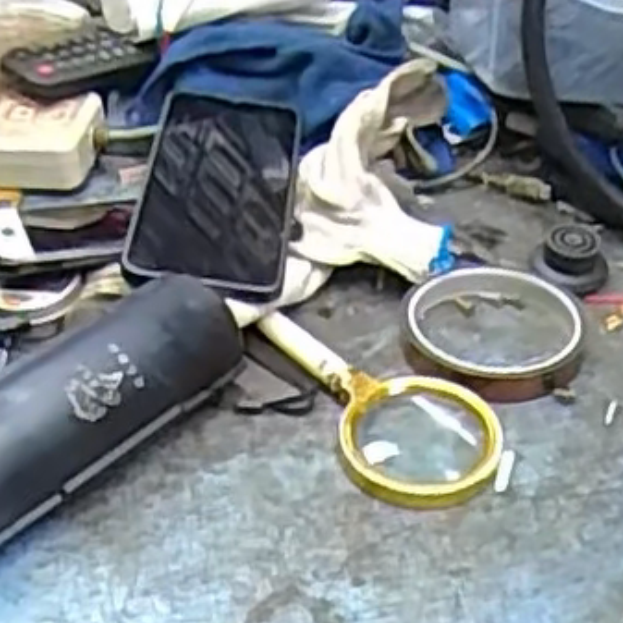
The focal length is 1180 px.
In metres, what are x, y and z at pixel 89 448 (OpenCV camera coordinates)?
(-0.090, 0.056, 0.481)

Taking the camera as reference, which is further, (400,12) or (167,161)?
(167,161)

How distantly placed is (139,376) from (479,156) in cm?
30.0

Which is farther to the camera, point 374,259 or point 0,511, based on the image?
point 374,259

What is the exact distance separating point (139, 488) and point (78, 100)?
0.947 ft

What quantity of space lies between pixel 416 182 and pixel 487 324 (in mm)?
130

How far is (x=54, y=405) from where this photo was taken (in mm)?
472

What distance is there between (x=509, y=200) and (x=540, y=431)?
200 millimetres

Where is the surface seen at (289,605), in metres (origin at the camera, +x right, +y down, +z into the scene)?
(-0.008, 0.112, 0.453)

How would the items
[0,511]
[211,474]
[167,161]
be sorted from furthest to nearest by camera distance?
[167,161]
[211,474]
[0,511]

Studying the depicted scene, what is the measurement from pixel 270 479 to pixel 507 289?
176 millimetres

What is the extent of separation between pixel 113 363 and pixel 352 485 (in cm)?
11.3

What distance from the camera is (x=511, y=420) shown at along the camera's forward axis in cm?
54.3

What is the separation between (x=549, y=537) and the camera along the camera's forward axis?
481 mm

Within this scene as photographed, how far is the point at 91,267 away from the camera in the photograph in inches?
23.15

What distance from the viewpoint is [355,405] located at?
0.535 metres

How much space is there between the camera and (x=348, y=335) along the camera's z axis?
598 mm

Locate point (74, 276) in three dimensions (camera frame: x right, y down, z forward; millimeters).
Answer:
(-118, -18, 586)

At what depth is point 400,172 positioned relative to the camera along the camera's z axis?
689 millimetres

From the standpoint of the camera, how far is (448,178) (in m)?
0.700

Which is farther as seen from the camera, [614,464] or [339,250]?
[339,250]

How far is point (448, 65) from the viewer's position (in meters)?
0.744

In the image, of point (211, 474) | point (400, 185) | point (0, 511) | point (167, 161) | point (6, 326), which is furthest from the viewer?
point (167, 161)
